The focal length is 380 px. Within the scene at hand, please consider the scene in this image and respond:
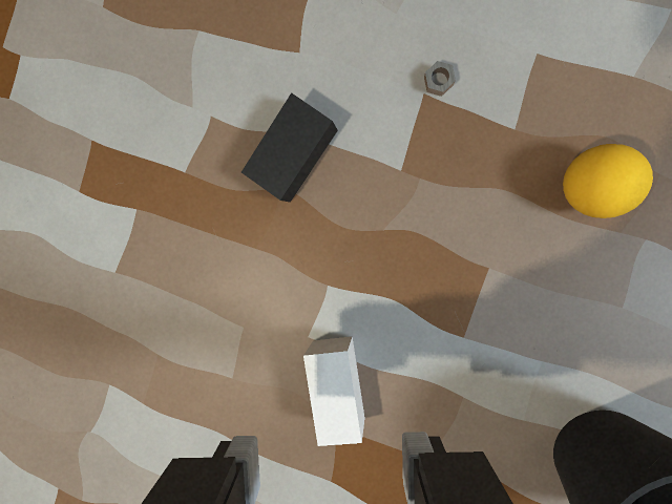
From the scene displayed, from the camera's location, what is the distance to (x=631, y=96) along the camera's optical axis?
0.222m

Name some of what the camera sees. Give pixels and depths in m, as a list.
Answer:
- block [335, 391]: 0.230 m
- nut [441, 69]: 0.230 m
- cup [613, 460]: 0.188 m
- ball [607, 181]: 0.193 m

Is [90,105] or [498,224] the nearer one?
[498,224]

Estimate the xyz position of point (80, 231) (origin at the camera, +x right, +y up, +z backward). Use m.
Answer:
(-0.185, 0.015, -0.277)

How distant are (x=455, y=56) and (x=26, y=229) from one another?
321 mm

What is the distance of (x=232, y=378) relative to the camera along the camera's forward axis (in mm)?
270

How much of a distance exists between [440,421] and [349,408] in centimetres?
6.7

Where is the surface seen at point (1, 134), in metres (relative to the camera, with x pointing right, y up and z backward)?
(-0.244, 0.085, -0.280)

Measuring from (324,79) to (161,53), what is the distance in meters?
0.114

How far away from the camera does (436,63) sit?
22.7cm

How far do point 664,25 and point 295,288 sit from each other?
0.869 feet

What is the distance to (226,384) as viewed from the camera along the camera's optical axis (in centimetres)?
27.1

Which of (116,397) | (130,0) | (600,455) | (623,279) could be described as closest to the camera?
(600,455)

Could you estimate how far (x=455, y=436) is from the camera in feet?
0.825

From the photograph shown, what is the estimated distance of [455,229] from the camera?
241 millimetres

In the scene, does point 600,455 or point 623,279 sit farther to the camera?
point 623,279

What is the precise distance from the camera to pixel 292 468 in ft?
0.883

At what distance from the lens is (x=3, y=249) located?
287 mm
